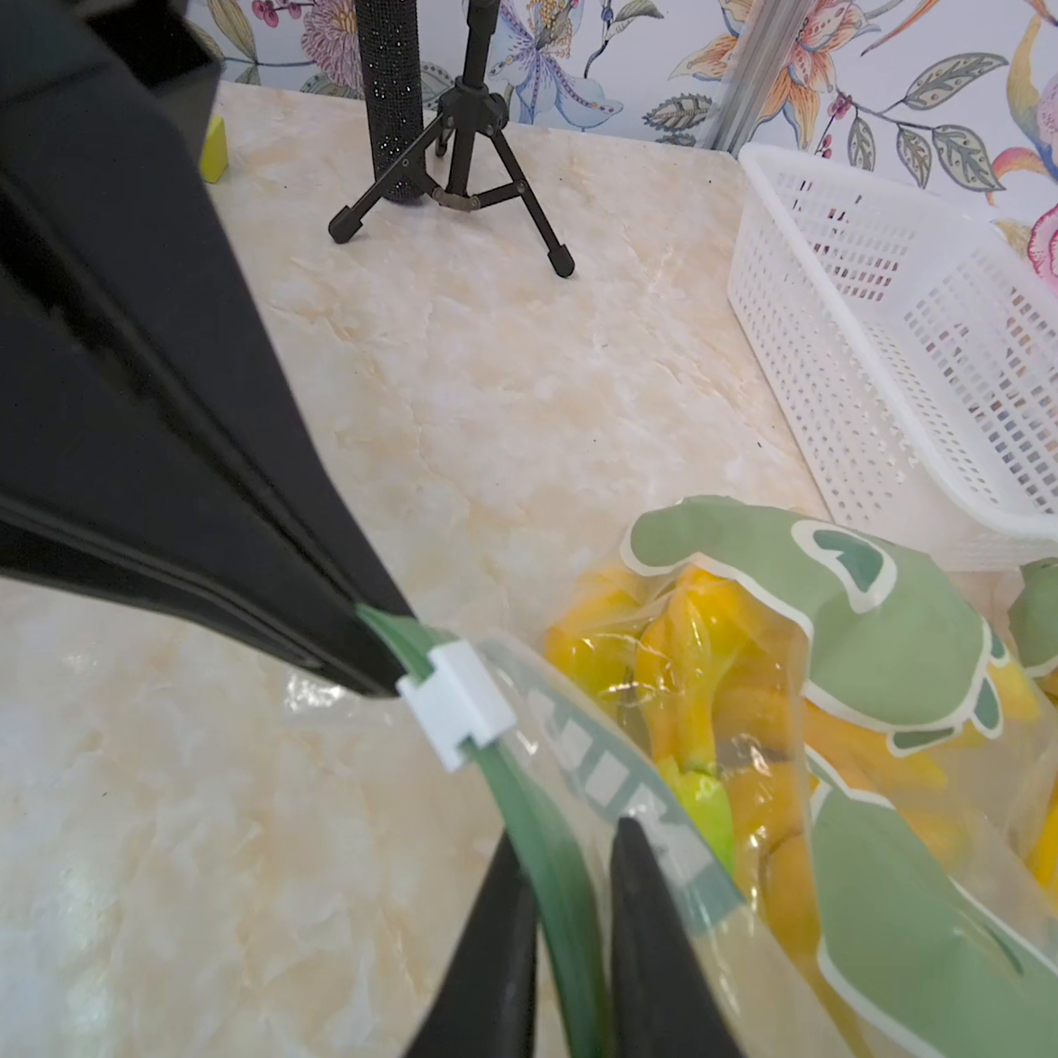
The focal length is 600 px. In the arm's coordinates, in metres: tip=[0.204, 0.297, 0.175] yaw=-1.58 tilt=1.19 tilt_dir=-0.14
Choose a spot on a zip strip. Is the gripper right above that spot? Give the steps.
Zip strip: pixel (523, 795)
Going straight down, the gripper lands at: (586, 861)
Error right in the image ≈ -0.014 m
Error up in the image ≈ 0.004 m
Image right, in the arm's axes = (cos(yaw), sin(yaw)) = (cos(-1.58), sin(-1.58)) = (-0.009, -1.000)
Image up, in the arm's axes = (-sin(yaw), cos(yaw)) = (1.000, -0.009)
Move = error right × image right + error up × image up = -0.014 × (-0.009, -1.000) + 0.004 × (1.000, -0.009) = (0.004, 0.014) m
New position = tip + move = (0.204, 0.297) + (0.004, 0.014) = (0.208, 0.311) m
Length of the move = √(0.004² + 0.014²) = 0.015 m
Lined up (within 0.02 m)? 0.015 < 0.02, so yes
